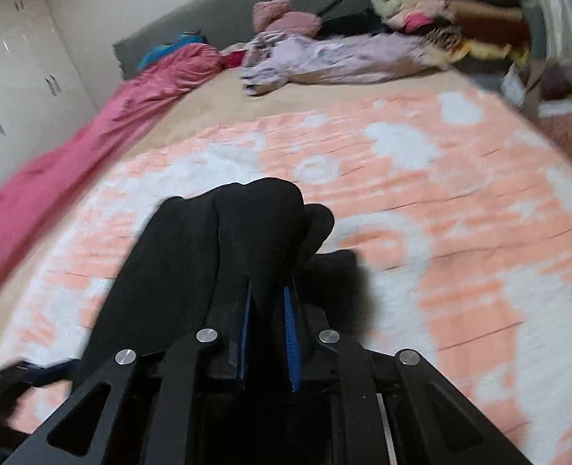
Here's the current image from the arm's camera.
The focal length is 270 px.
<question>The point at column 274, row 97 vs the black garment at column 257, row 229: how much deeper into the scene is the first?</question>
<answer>50.6 centimeters.</answer>
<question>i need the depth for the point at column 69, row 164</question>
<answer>59.6 centimeters.</answer>
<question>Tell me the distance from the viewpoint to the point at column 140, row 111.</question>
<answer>83.6 centimeters.</answer>
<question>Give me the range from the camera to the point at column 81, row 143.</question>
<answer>64.5 centimeters.</answer>
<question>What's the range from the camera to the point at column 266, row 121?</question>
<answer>49.1 centimeters.</answer>
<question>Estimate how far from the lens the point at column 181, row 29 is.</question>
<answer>140.8 centimeters.</answer>
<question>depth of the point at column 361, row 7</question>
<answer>118.5 centimeters.</answer>
